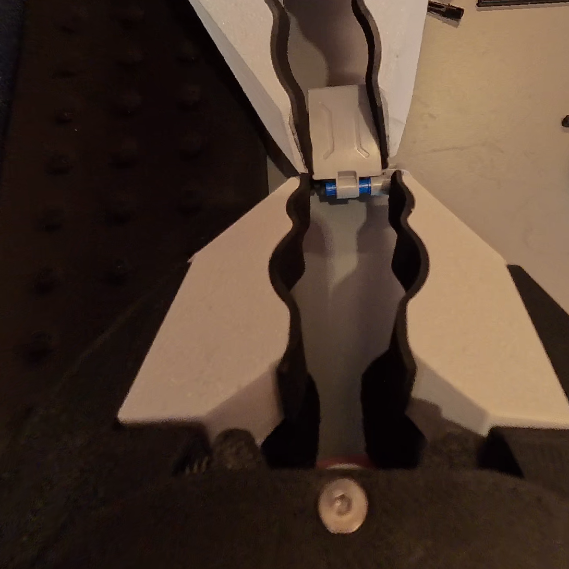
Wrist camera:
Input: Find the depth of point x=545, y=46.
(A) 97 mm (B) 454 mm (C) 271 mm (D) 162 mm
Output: D
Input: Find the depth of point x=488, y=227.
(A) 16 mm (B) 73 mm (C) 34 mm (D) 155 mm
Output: D
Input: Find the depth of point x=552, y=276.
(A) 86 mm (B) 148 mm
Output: B
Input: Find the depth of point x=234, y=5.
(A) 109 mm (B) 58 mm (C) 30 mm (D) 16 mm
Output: A
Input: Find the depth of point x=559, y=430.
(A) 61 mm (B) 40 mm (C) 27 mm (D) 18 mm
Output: A
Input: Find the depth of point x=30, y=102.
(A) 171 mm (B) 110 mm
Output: A
